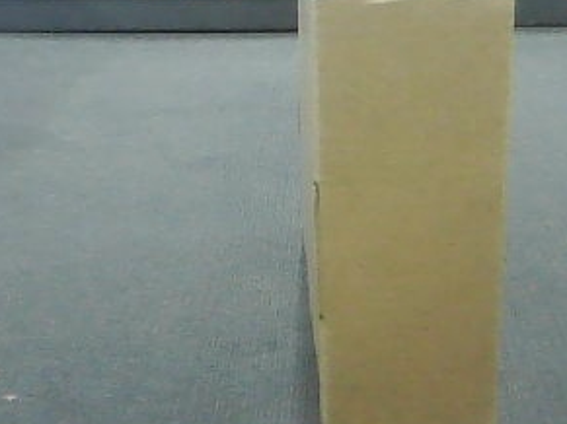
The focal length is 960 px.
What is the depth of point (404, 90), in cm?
26.0
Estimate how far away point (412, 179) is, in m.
0.27
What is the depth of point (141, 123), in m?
0.75
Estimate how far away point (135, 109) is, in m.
0.78
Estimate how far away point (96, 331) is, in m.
0.42
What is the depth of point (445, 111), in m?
0.26
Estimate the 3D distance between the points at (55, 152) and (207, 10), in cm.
41.7
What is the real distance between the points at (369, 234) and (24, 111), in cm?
58.0
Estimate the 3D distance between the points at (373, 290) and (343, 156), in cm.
4.1
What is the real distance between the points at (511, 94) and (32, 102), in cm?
62.9
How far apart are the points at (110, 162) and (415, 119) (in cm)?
43.2
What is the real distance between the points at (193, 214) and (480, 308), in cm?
30.9
